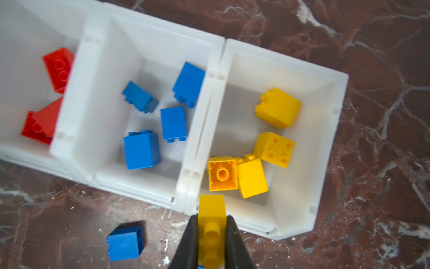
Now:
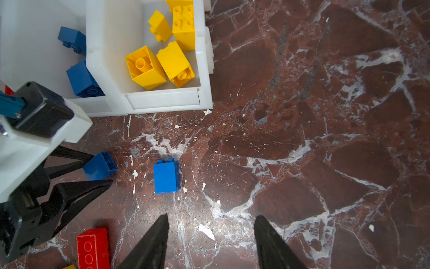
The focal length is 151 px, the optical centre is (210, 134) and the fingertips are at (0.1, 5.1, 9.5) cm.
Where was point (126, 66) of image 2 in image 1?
[206, 171]
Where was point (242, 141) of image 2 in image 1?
[284, 263]
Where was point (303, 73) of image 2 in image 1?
[355, 220]
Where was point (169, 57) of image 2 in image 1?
[250, 175]
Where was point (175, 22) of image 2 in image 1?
[270, 153]
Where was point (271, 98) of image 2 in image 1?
[322, 232]
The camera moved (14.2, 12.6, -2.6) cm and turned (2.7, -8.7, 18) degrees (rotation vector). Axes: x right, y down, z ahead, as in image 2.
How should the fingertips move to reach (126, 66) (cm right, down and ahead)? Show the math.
In image 1: (206, 171)
Lens distortion: small
Corrected for the turn = (206, 171) rotated by (-2.7, 8.7, -18) degrees = (242, 175)
Parallax in x = 242 - 126 = 116 px
Pixels from centre = 242 - 210 = 32 px
Depth = (focal length × move right - pixels from centre × move ahead) / parallax = (151 × 14.2 - 32 × (-2.6)) / 116 = (2144.2 - (-83.2)) / 116 = 2227.4 / 116 = 19.2 cm
Right of the camera ≈ -10.7 cm
Down from the camera ≈ -8.1 cm
Offset = (right, down, depth) - fingertips = (-10.7, -8.1, 19.2) - (0.1, 5.1, 9.5) = (-10.8, -13.2, 9.7) cm
Between the fingers? no
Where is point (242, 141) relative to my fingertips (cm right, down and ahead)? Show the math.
In image 1: (284, 263)
Lens distortion: small
Corrected for the turn = (284, 263) rotated by (-2.7, 8.7, -18) degrees = (364, 254)
Parallax in x = 364 - 242 = 122 px
Pixels from centre = 364 - 210 = 154 px
Depth = (focal length × move right - pixels from centre × move ahead) / parallax = (151 × 14.2 - 154 × (-2.6)) / 122 = (2144.2 - (-400.4)) / 122 = 2544.6 / 122 = 20.9 cm
Right of the camera = (x - centre x) × depth / focal length = (242 - 210) × 20.9 / 151 = 4.4 cm
Down from the camera = (y - centre y) × depth / focal length = (141 - 134) × 20.9 / 151 = 1.0 cm
Offset = (right, down, depth) - fingertips = (4.4, 1.0, 20.9) - (0.1, 5.1, 9.5) = (4.3, -4.1, 11.4) cm
Between the fingers? no
